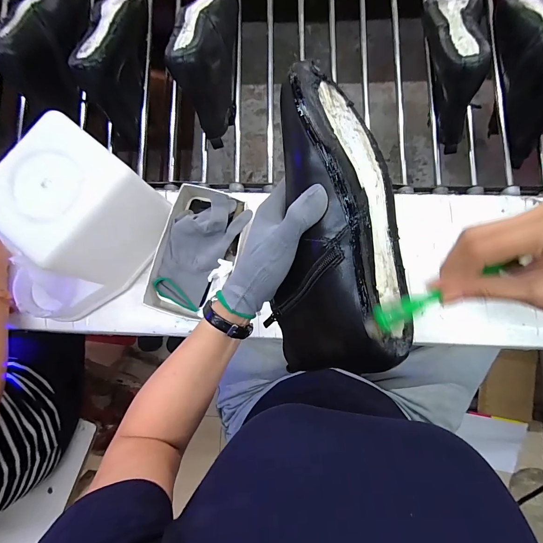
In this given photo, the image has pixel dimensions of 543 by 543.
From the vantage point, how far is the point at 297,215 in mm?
247

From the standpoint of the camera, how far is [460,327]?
1.489 ft

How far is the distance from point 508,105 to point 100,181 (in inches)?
26.08

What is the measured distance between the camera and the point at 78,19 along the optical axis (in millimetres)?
626

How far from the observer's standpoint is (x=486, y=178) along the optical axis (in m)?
0.695

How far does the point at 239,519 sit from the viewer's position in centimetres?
18.1

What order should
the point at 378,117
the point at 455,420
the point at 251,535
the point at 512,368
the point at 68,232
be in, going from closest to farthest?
1. the point at 251,535
2. the point at 68,232
3. the point at 455,420
4. the point at 378,117
5. the point at 512,368

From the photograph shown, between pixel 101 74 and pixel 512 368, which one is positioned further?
pixel 512 368

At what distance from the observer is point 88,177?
0.361 meters

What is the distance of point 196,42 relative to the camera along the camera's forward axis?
495 mm

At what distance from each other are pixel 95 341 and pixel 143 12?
107.7cm

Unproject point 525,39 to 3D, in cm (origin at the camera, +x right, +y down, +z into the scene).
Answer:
(40.9, -37.0, 50.9)

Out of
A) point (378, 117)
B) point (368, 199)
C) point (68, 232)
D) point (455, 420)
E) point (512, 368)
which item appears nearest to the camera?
point (368, 199)

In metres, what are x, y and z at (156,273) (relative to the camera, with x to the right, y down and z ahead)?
(-0.166, 0.005, 0.462)

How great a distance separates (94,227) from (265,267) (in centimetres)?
22.9

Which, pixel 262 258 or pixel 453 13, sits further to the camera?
pixel 453 13

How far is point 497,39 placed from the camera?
574mm

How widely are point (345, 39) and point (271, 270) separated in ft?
2.350

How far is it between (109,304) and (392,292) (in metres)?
0.439

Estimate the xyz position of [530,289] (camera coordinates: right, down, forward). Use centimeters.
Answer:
(17.1, 1.2, 19.8)

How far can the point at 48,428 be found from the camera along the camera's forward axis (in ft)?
1.766

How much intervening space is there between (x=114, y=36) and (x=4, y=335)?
1.602ft

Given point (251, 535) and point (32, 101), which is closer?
point (251, 535)
